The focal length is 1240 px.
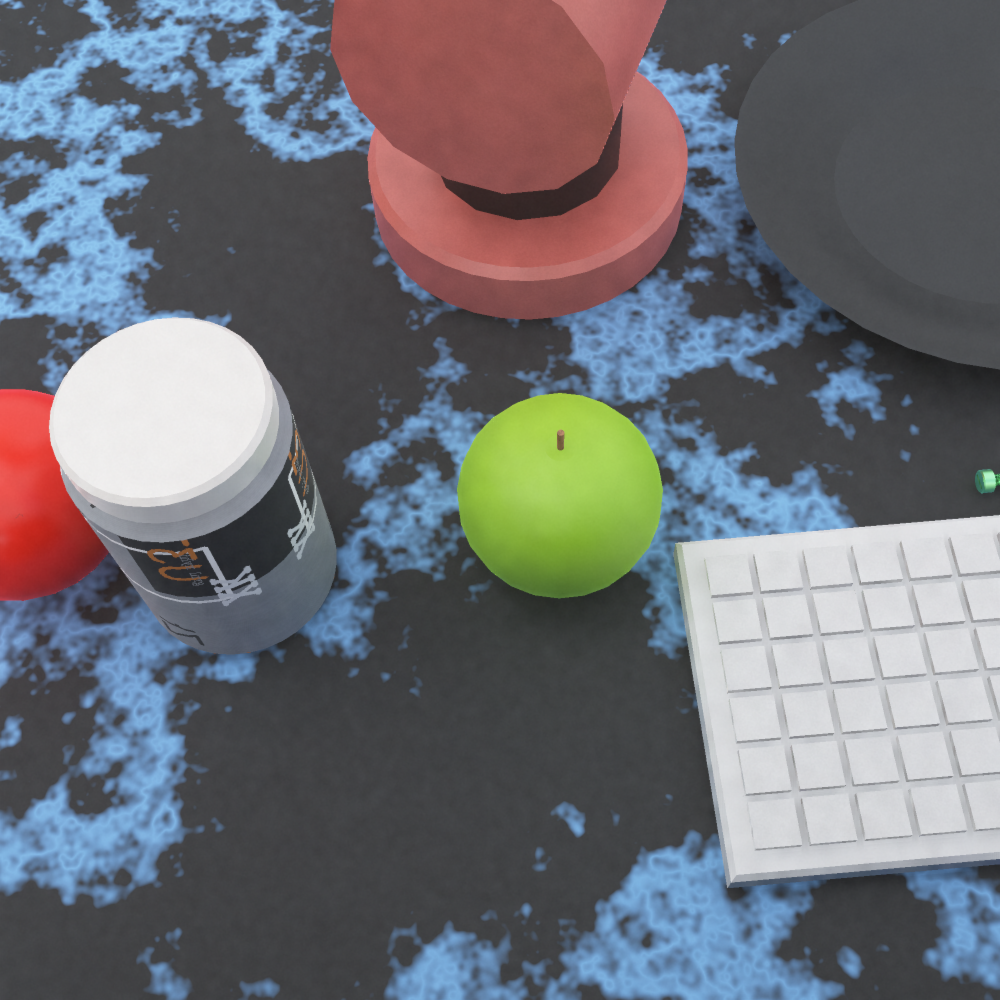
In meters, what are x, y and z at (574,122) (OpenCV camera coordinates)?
(0.027, -0.137, 0.447)

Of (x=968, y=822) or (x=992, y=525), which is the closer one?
(x=968, y=822)

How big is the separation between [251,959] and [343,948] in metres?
0.032

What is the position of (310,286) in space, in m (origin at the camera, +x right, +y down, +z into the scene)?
(-0.087, -0.098, 0.565)

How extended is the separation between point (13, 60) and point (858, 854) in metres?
0.557

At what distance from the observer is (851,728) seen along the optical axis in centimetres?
44.2

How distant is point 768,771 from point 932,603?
0.304 feet

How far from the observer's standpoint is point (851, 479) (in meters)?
0.509

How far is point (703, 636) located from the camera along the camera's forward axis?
0.464m

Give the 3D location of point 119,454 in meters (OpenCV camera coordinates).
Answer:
(-0.117, -0.014, 0.382)

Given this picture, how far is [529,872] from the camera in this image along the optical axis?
1.439ft

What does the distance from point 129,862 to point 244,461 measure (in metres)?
0.165

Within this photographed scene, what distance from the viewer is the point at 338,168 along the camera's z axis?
0.599 metres

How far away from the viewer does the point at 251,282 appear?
0.568m

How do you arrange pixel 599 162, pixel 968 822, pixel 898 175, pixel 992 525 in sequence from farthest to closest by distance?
pixel 898 175 > pixel 599 162 > pixel 992 525 > pixel 968 822

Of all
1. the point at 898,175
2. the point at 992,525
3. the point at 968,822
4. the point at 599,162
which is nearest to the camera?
the point at 968,822

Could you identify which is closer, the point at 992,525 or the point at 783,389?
the point at 992,525

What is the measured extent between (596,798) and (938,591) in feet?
0.494

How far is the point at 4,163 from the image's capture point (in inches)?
23.92

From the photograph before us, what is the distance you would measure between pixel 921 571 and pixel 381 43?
281mm

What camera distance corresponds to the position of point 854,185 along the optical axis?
57.8 centimetres

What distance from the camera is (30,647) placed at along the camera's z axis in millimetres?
486
